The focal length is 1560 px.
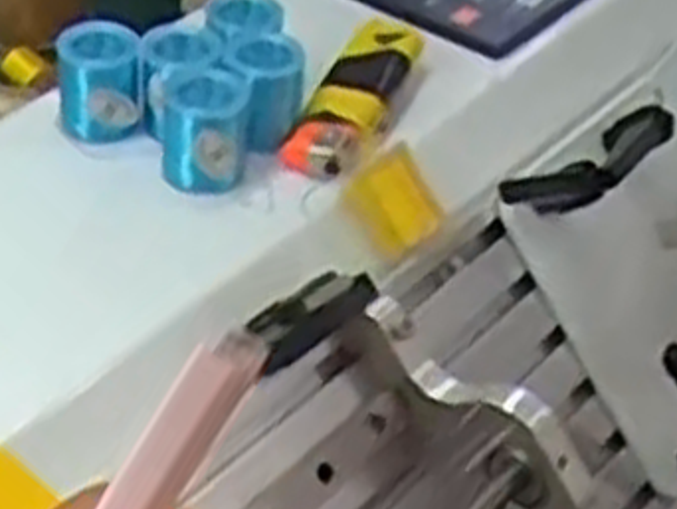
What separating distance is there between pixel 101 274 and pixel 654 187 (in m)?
0.17

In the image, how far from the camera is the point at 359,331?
44.3cm

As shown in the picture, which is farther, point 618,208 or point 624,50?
point 624,50

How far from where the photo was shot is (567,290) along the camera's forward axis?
1.633 feet

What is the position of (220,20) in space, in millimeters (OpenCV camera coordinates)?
(-38, -75, 500)

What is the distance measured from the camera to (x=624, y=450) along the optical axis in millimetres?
497

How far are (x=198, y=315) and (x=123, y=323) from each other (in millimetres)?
22

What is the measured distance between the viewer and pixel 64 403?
0.41 meters

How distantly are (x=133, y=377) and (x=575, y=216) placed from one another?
14.6cm

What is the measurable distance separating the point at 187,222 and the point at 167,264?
0.67 inches

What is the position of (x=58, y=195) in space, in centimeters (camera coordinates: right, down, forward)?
(-8.6, -1.8, 47.8)

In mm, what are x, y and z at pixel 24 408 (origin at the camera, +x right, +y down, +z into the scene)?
(-83, 41, 411)

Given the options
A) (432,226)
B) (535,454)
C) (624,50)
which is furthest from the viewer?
(624,50)

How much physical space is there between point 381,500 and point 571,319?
9.9 cm

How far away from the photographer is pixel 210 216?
47.0 cm

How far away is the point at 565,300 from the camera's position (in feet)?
1.64

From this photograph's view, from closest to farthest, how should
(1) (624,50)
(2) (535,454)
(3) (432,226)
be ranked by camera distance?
(2) (535,454), (3) (432,226), (1) (624,50)

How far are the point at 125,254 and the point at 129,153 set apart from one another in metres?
0.04

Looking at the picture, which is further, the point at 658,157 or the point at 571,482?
the point at 658,157

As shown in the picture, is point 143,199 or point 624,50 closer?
point 143,199

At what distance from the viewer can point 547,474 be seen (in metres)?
0.42

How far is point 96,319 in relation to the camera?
0.44 metres

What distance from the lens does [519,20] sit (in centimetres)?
55.0
